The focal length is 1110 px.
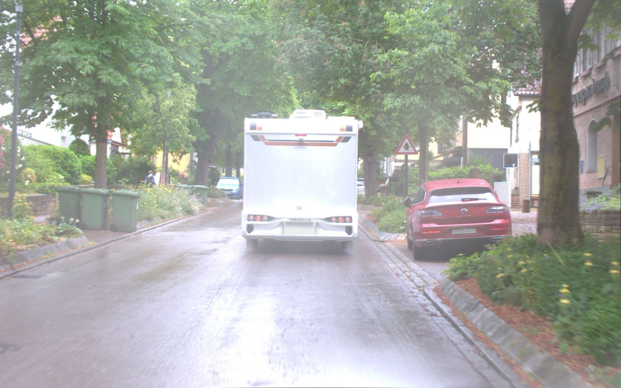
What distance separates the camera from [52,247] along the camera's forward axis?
67.1ft

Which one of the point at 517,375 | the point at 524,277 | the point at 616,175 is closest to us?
the point at 517,375

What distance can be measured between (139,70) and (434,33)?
7.92 metres

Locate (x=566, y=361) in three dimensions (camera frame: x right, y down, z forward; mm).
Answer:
(1952, 1286, 8373)

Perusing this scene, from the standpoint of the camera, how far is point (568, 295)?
30.3 ft

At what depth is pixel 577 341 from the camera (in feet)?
28.3

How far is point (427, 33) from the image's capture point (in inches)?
1136

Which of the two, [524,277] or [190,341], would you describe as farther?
[524,277]

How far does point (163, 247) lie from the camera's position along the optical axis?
75.9 ft

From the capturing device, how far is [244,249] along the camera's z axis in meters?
22.3

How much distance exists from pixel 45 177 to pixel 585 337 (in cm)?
3387

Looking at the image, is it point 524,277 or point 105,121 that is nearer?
point 524,277

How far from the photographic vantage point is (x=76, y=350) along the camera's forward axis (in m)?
9.75

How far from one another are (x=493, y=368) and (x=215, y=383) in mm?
2496

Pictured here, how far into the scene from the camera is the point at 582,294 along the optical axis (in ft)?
30.3

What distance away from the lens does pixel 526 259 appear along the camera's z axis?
1190cm

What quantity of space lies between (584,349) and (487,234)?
36.9 feet

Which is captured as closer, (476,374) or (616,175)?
(476,374)

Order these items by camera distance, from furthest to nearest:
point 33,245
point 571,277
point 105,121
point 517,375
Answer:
point 105,121 > point 33,245 > point 571,277 > point 517,375

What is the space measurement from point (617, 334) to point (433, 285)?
8.38 metres

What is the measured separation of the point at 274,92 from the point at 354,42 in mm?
24979

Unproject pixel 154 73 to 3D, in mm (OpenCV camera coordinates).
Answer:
(-3927, -2956, 28260)

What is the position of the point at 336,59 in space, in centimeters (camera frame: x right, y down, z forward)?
(80, -366, 3125)
